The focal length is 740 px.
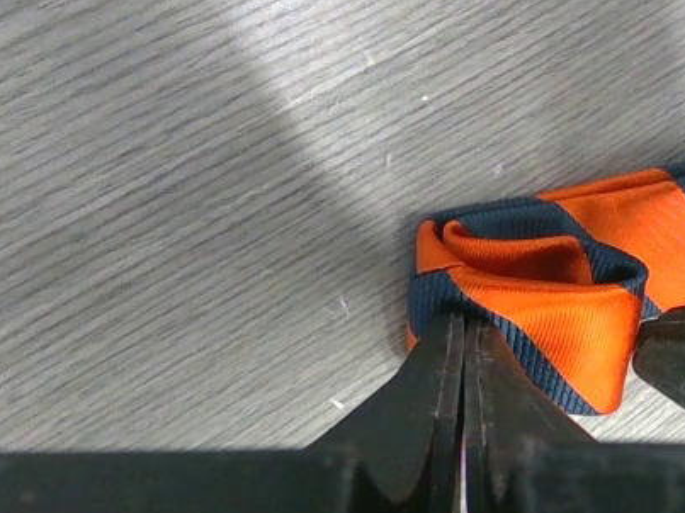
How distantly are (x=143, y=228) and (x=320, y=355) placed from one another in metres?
0.044

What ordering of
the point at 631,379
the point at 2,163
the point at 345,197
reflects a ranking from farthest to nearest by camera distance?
the point at 631,379
the point at 345,197
the point at 2,163

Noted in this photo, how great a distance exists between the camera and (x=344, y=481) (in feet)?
0.118

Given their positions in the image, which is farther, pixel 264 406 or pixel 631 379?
pixel 631 379

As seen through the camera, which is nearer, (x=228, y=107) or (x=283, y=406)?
(x=228, y=107)

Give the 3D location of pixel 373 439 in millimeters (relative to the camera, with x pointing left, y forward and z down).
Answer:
(-4, 85, 21)

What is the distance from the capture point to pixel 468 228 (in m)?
0.151

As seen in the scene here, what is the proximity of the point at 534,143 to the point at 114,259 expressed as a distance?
0.284 feet

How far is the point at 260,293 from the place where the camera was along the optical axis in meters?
0.147

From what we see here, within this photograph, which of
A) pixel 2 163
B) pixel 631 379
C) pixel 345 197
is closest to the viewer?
pixel 2 163

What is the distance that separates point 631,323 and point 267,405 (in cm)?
7.6

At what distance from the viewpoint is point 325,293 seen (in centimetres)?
15.2

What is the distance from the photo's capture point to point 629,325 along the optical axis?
5.55 inches

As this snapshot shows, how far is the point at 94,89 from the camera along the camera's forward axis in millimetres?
125

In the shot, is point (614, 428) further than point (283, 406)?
Yes

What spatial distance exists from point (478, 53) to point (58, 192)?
80 mm

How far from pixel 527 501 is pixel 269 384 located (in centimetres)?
12.4

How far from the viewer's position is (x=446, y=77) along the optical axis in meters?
0.144

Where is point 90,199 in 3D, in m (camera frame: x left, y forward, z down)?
(0.041, 0.131, -0.010)

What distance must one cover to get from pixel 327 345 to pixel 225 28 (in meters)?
0.066

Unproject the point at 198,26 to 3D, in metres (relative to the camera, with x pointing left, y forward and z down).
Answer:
(0.023, 0.127, -0.038)

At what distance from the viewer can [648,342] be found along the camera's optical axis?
14.2 cm

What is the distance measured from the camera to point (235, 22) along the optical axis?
12.8 centimetres
